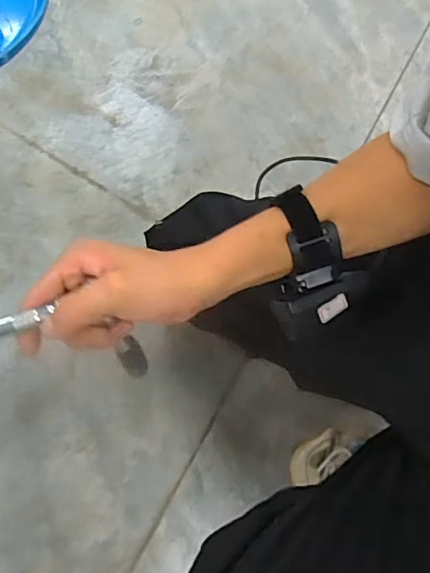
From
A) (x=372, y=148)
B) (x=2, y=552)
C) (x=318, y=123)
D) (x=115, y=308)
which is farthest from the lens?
(x=318, y=123)

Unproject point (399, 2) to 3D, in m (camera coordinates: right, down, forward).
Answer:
(0.391, -0.600, 0.910)

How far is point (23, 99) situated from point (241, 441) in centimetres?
66.2

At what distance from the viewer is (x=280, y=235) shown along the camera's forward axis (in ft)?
1.089

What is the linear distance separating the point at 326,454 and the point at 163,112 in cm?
57.8

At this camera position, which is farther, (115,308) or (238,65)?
(238,65)

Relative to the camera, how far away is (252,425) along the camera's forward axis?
0.709 m

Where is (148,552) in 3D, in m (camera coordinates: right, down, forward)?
(-0.083, 0.301, 0.688)

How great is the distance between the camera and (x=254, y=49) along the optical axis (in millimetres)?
851

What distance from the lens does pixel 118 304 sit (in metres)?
0.298

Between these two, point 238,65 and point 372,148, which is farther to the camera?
point 238,65

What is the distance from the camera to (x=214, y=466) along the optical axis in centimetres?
71.3

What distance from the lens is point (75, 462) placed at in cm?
70.5

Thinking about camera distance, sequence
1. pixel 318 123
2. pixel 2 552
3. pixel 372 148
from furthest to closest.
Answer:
1. pixel 318 123
2. pixel 2 552
3. pixel 372 148

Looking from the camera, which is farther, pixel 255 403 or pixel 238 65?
pixel 238 65

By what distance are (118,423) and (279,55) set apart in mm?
680

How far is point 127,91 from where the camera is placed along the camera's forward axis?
0.829 metres

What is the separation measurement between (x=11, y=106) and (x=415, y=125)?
0.743m

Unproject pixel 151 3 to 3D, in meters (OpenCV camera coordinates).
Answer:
(-0.130, -0.578, 0.867)

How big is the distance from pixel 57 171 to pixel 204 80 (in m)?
0.315

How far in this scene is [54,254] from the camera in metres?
0.749

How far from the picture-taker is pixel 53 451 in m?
0.709

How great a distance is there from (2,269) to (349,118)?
635mm
